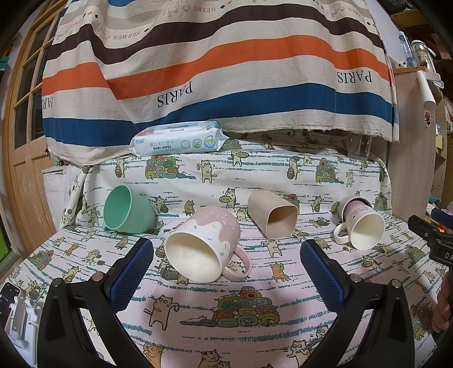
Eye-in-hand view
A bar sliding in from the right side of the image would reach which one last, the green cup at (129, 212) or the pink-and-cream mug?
the green cup
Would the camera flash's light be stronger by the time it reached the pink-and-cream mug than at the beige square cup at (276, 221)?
yes
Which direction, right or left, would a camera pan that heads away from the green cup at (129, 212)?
right
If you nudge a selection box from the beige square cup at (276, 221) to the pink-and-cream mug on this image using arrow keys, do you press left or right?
left
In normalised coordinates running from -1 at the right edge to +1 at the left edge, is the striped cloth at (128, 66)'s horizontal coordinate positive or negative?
positive
